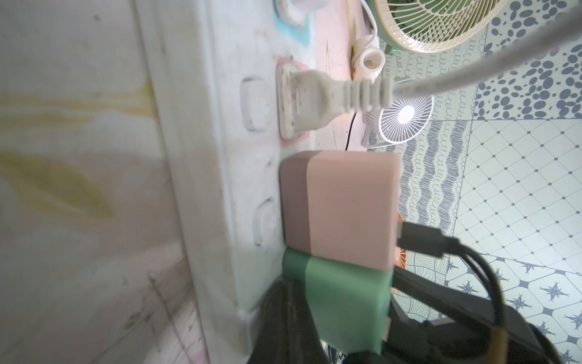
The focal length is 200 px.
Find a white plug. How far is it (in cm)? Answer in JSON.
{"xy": [314, 97], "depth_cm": 8.0}
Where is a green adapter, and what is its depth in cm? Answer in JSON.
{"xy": [346, 290], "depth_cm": 8.3}
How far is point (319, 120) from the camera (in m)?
0.08
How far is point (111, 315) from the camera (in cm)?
6.4
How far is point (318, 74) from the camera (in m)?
0.08
